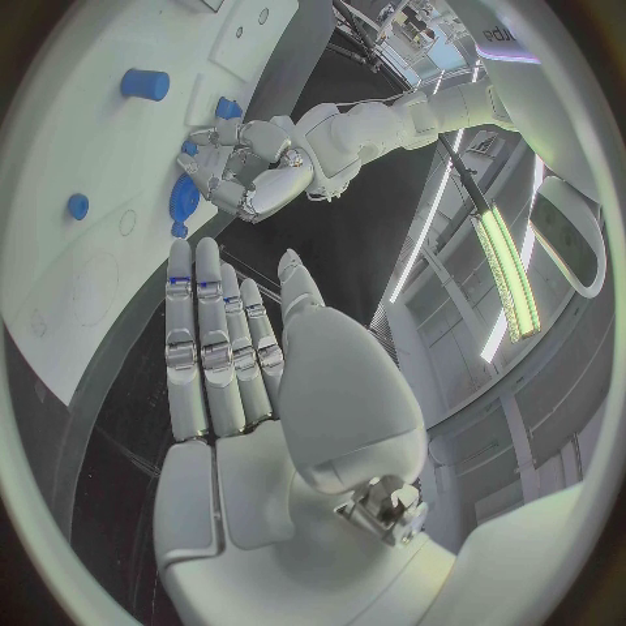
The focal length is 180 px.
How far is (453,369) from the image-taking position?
1.78 meters

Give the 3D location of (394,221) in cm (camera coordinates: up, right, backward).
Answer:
(45.2, 54.5, -95.3)

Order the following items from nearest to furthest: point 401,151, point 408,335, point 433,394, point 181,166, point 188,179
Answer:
point 181,166 → point 188,179 → point 401,151 → point 433,394 → point 408,335

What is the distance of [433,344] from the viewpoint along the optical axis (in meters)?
2.20

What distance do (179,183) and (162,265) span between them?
0.365ft

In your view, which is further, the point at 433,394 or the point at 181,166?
the point at 433,394

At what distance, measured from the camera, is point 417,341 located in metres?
2.22

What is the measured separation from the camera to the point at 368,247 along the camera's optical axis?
1009 mm

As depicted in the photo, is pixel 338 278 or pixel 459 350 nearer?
pixel 338 278

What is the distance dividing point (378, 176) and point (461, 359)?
2.14 m

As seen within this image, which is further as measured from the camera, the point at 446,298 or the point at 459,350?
the point at 446,298

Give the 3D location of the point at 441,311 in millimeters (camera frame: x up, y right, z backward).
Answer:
(12, 2062, -2220)

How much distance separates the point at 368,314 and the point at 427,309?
6.209ft

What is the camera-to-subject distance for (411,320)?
2.50m

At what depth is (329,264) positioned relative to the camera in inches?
40.67

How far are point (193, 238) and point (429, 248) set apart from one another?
3015mm

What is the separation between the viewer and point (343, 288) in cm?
111.2

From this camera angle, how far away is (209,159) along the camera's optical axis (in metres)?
0.22

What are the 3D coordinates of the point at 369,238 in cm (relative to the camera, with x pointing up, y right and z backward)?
(35.8, 38.2, -98.6)

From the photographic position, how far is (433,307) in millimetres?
2324

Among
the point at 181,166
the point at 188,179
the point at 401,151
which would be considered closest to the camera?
the point at 181,166

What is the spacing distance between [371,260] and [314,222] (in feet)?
1.33

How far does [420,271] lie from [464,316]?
1.21 m
